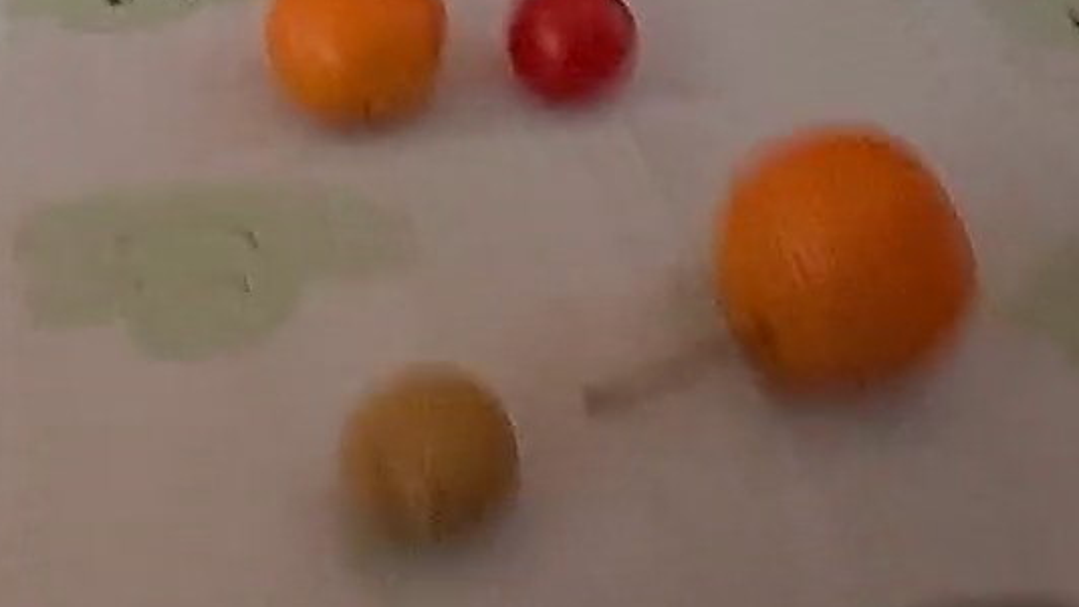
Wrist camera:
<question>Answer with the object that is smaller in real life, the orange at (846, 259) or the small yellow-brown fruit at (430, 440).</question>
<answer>The small yellow-brown fruit.</answer>
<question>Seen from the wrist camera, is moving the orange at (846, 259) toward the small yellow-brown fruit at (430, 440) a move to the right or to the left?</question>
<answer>Left.</answer>
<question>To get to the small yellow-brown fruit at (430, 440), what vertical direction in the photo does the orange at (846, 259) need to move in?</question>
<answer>Down.</answer>
